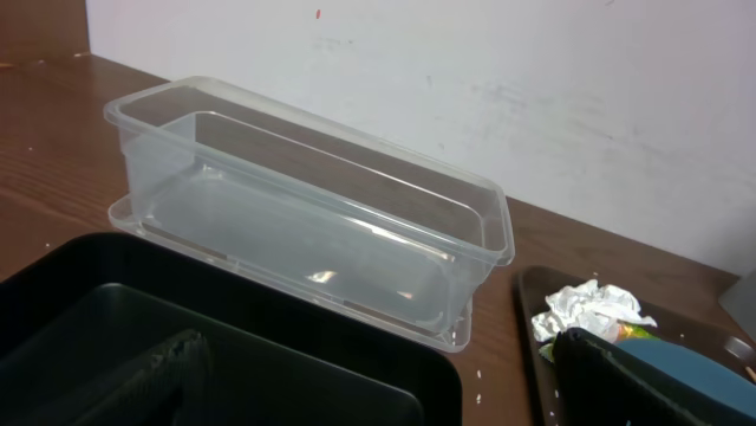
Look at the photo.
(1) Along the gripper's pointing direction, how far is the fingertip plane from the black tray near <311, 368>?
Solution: 12.3cm.
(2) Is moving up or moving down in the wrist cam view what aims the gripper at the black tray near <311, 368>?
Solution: Down.
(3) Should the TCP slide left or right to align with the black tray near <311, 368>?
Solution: Left.
